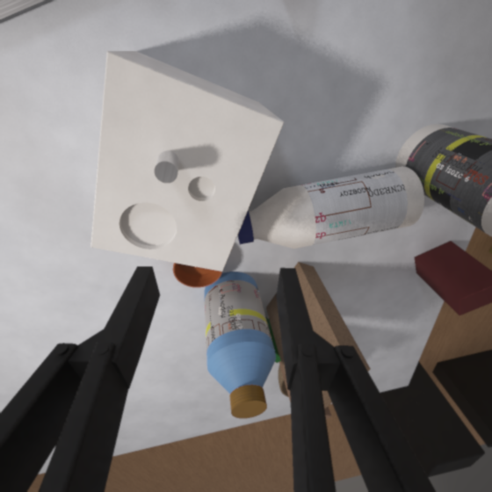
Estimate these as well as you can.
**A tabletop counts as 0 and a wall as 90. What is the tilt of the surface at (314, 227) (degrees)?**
Around 8 deg

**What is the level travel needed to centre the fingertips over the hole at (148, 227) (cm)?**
Around 4 centimetres

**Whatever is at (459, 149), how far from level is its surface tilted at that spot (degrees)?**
Around 90 deg

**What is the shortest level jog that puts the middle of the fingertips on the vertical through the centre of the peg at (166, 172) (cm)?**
Around 5 centimetres

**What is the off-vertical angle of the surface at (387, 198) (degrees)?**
Around 54 deg

